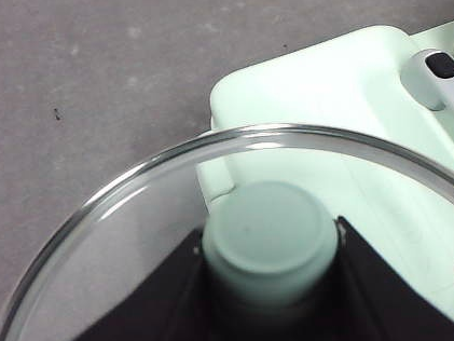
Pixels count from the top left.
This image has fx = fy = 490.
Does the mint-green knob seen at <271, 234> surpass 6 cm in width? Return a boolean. False
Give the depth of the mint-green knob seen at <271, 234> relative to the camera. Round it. ~0.10 m
